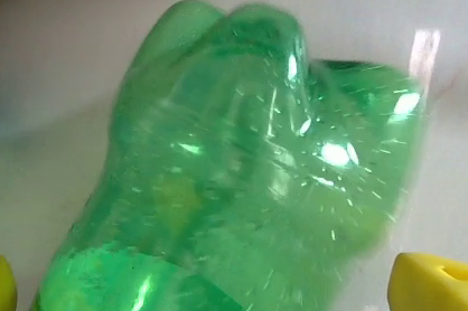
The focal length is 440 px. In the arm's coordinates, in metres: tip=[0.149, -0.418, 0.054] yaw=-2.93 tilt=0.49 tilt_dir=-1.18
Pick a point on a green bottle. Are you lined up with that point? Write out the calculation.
Green bottle: pixel (178, 310)
Where the gripper would land: (200, 278)
Gap right in the picture ≈ -0.002 m
Gap up in the picture ≈ 0.001 m
Picture right, in the arm's axes = (cos(yaw), sin(yaw)) = (cos(-2.93), sin(-2.93)) = (-0.978, -0.210)
Picture up, in the arm's axes = (-sin(yaw), cos(yaw)) = (0.210, -0.978)
Move = gap right × picture right + gap up × picture up = -0.002 × (-0.978, -0.210) + 0.001 × (0.210, -0.978) = (0.002, -0.001) m
New position = tip + move = (0.149, -0.418) + (0.002, -0.001) = (0.151, -0.419) m
Length of the move = √(0.002² + (-0.001)²) = 0.002 m
Lined up (within 0.02 m)? 0.002 < 0.02, so yes
